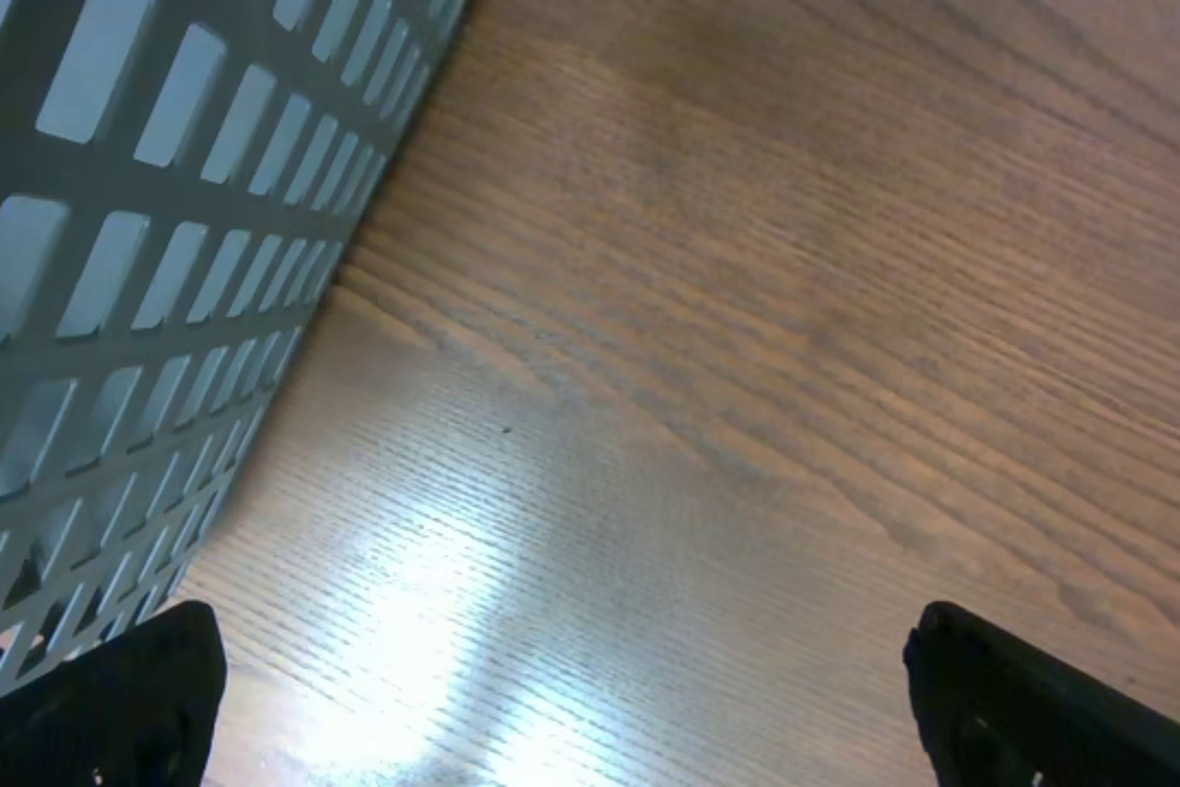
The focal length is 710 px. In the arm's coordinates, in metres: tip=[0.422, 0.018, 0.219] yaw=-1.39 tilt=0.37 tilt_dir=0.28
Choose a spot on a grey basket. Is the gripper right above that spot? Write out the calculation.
Grey basket: at (123, 151)
Where the gripper would land: (575, 425)
Offset right in the image ≈ -0.078 m
Offset up in the image ≈ 0.073 m
Image right, in the arm's axes = (cos(yaw), sin(yaw)) = (cos(-1.39), sin(-1.39)) = (0.180, -0.984)
Image up, in the arm's axes = (-sin(yaw), cos(yaw)) = (0.984, 0.180)
Move = offset right × image right + offset up × image up = -0.078 × (0.180, -0.984) + 0.073 × (0.984, 0.180) = (0.058, 0.090) m
Target = tip + move = (0.422, 0.018) + (0.058, 0.090) = (0.480, 0.108) m
Length of the move = √(0.058² + 0.090²) = 0.107 m
Lined up (within 0.02 m)? 0.107 ≥ 0.02, so no
